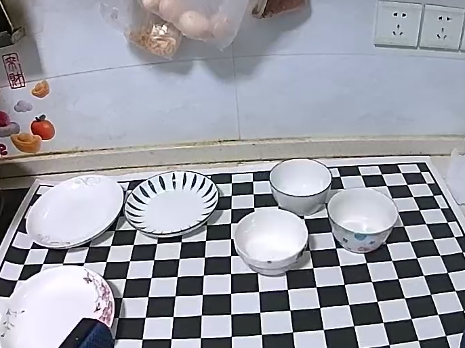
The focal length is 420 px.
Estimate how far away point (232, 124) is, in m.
0.834
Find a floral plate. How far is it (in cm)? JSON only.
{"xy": [53, 315], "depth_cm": 56.3}
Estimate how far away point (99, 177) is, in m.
0.803
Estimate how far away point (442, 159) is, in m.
0.878
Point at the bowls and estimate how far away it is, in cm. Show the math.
Location: (271, 241)
Endpoints: (234, 242), (308, 242)
Size in the image = 308 − 234 = 74 px
True size ≈ 11.3 cm
Distance = focal length × true size / size in the image = 420 × 11.3 / 74 = 64.1 cm
